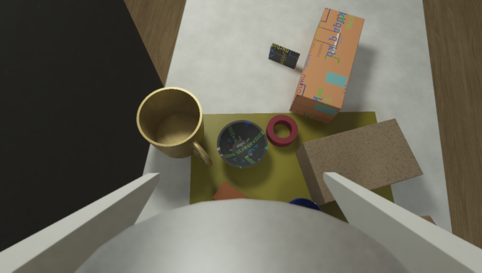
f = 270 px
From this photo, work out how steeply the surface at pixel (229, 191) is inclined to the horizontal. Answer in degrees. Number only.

0

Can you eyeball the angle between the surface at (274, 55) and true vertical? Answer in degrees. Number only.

0

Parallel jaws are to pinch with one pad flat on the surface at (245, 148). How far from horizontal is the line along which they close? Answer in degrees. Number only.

90

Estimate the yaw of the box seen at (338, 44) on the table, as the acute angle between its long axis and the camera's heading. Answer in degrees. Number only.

15

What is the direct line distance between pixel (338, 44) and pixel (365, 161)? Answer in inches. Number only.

8

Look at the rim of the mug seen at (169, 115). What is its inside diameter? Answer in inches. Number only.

3

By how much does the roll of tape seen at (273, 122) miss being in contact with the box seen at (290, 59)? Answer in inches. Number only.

4

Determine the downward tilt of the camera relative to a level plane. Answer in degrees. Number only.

70

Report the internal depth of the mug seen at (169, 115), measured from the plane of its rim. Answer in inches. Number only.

3

